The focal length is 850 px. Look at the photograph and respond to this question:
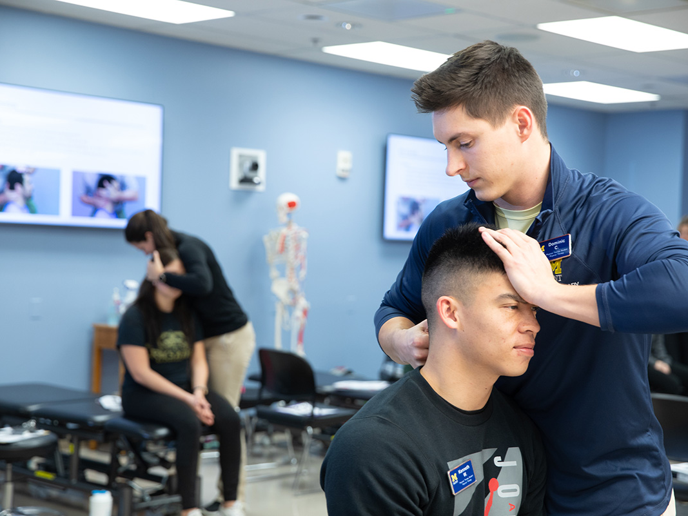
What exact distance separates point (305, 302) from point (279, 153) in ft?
3.88

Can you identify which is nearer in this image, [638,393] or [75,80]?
[638,393]

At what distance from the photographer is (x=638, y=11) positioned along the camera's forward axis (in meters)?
4.93

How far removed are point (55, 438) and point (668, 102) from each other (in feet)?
21.9

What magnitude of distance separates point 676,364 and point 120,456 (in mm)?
3915

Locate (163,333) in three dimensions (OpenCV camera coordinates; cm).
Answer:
(-87, 37, 410)

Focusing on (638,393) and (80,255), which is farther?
(80,255)

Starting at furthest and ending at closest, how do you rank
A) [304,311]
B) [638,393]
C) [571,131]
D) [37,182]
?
[571,131] → [304,311] → [37,182] → [638,393]

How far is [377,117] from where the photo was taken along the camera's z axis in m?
7.21

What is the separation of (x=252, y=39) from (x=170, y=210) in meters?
1.34

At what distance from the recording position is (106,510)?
10.9 feet

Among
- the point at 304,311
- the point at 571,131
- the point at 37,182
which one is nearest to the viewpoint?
the point at 37,182

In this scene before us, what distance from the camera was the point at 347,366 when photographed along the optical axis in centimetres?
709

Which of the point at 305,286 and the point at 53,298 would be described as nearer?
the point at 53,298

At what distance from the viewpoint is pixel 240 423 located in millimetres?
4206

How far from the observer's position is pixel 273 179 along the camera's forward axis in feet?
21.5

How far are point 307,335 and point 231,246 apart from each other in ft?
3.32

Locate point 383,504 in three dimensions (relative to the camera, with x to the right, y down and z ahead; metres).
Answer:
(0.07, 0.41, 1.40)

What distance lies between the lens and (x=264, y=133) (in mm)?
6489

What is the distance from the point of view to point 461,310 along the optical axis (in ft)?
5.04

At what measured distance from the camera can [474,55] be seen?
1409 mm

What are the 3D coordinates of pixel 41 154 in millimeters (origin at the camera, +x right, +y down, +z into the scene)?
(-1896, -649, 5334)

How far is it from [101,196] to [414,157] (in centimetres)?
290
